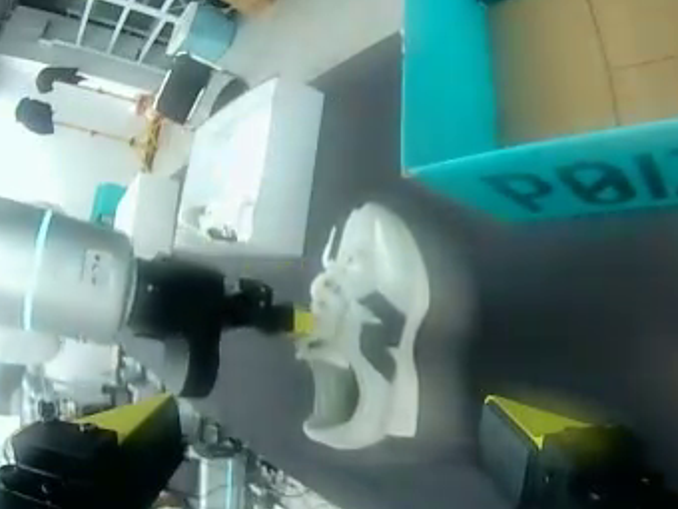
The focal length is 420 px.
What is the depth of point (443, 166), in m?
0.29
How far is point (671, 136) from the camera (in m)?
0.17
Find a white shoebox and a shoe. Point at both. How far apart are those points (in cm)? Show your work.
White shoebox: pixel (272, 164), depth ≈ 64.0 cm
Shoe: pixel (369, 294), depth ≈ 45.4 cm
Gap across the image ≈ 22.5 cm
Depth gap = 64.0 - 45.4 = 18.6 cm
Distance = √(gap across the image² + depth gap²) = √(22.5² + 18.6²) = 29.2 cm
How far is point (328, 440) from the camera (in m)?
0.43
